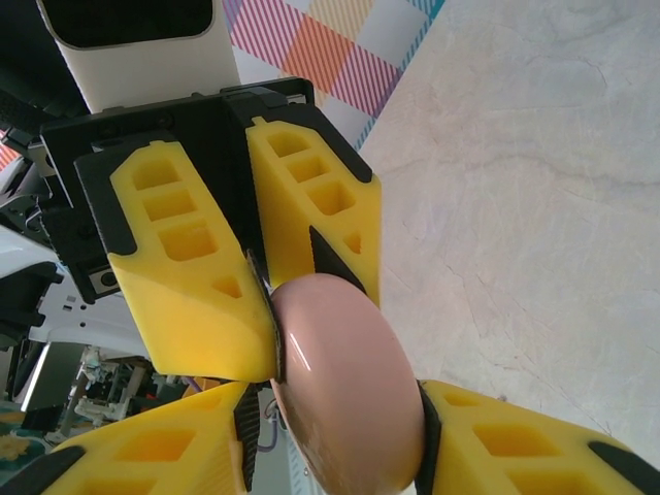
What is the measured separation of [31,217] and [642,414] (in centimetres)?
36.0

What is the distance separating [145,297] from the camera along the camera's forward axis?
0.270 ft

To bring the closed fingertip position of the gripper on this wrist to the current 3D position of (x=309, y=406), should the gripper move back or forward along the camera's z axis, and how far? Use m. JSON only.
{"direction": "back", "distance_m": 0.019}

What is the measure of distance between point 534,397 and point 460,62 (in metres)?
0.389

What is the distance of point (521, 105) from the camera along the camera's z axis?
371 mm

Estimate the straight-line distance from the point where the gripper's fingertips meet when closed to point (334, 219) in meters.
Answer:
0.043

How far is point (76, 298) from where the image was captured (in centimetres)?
43.0

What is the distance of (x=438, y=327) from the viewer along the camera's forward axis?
0.377m

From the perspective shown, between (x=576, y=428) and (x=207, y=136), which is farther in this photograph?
(x=207, y=136)

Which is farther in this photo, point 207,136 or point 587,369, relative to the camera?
point 587,369

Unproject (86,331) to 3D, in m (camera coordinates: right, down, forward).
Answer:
(-0.256, 0.089, 0.431)

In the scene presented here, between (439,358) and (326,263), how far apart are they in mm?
303

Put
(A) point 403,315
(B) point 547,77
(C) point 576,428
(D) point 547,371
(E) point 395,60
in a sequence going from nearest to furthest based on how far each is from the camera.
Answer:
(C) point 576,428, (D) point 547,371, (B) point 547,77, (A) point 403,315, (E) point 395,60

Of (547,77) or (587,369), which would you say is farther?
(547,77)

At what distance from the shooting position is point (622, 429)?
0.223 meters

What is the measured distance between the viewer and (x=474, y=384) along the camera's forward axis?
321 millimetres

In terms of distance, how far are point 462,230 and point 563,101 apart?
135 mm

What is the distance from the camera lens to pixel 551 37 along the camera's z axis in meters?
0.363

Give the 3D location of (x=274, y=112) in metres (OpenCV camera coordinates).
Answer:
(-0.015, -0.041, 0.123)

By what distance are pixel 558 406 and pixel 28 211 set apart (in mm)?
347

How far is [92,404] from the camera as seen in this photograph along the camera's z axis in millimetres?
3111

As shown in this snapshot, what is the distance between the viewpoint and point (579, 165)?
29.8 cm

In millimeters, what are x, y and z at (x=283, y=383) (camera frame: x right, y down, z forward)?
(-8, 27, 81)

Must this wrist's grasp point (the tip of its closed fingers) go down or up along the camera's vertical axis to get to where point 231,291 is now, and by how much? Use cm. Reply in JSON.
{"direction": "up", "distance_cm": 2.6}

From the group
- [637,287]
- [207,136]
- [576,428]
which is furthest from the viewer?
[637,287]

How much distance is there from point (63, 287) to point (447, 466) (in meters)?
0.468

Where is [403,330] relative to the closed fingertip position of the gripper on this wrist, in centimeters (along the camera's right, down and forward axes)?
(8.0, 5.0, 32.9)
